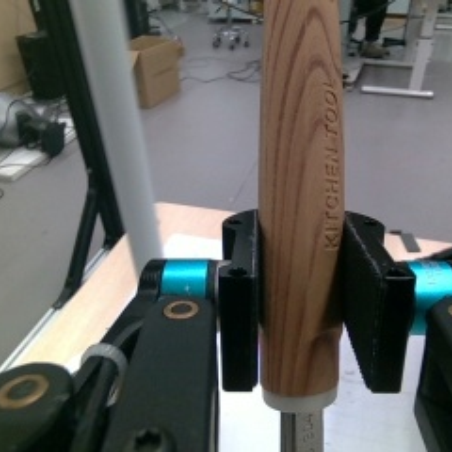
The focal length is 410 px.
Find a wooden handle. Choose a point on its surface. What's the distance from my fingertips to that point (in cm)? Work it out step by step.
Where the fingertips would meet: pixel (294, 253), depth ~ 11.4 cm
Wooden handle: pixel (302, 76), depth ~ 9.1 cm
Ahead = object depth - fingertip depth = 9.1 - 11.4 = -2.3 cm
Right of the fingertips ~ 0.0 cm
Down from the fingertips ~ -4.1 cm
Total distance = sqrt(ahead**2 + right**2 + down**2) = sqrt((-2.3)**2 + 0.0**2 + (-4.1)**2) = 4.7 cm
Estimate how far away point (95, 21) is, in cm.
17.5
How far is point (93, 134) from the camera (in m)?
1.313
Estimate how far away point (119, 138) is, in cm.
20.6
